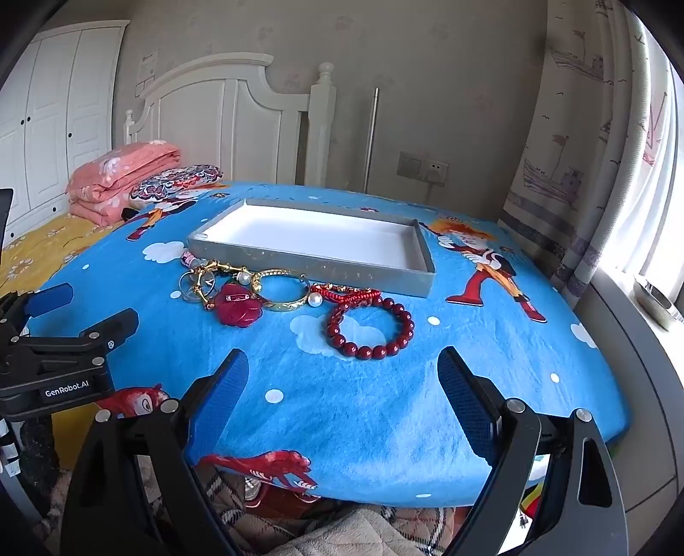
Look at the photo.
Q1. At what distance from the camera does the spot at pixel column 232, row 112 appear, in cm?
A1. That's 87.3 cm.

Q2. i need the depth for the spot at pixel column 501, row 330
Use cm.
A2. It's roughly 24.4 cm from the lens.

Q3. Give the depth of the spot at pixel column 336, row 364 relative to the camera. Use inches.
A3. It's 7.7 in away.

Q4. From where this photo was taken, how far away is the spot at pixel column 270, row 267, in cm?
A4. 27.7 cm, roughly.

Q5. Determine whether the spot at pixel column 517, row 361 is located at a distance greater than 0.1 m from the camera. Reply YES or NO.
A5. YES

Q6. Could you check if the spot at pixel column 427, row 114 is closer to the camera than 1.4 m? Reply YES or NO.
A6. YES

